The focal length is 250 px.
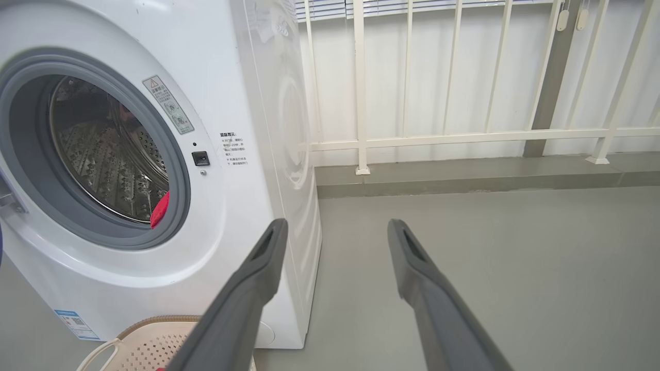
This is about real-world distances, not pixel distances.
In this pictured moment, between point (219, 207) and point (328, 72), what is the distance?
3.432 feet

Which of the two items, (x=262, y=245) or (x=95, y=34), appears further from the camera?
(x=95, y=34)

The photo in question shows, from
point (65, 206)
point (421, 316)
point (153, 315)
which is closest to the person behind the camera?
point (421, 316)

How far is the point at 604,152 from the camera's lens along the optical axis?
3.790 ft

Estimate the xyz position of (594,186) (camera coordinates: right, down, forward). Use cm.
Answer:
(123.9, -9.4, 112.1)

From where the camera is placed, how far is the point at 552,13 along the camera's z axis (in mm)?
975

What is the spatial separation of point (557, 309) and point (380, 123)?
103.6 cm

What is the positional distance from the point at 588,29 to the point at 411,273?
171.0 centimetres

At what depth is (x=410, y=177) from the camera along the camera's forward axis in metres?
1.254

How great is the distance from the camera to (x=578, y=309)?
0.614m

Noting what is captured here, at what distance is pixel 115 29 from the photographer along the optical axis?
302 millimetres

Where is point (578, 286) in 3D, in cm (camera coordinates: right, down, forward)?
(69.5, 22.3, 67.2)

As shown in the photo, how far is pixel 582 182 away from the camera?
1121mm

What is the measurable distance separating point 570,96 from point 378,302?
4.673 ft

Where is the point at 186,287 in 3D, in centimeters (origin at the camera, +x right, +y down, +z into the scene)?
(-27.9, 16.0, 49.5)

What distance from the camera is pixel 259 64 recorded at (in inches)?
13.95

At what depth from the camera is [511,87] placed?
122.0cm

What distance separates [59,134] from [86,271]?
11.33 inches

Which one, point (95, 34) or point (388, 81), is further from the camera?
point (388, 81)

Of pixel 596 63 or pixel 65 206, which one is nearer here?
pixel 65 206

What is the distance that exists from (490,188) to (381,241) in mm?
654

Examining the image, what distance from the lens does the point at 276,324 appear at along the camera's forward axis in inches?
21.01

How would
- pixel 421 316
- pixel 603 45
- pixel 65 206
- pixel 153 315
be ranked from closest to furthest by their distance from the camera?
1. pixel 421 316
2. pixel 65 206
3. pixel 153 315
4. pixel 603 45
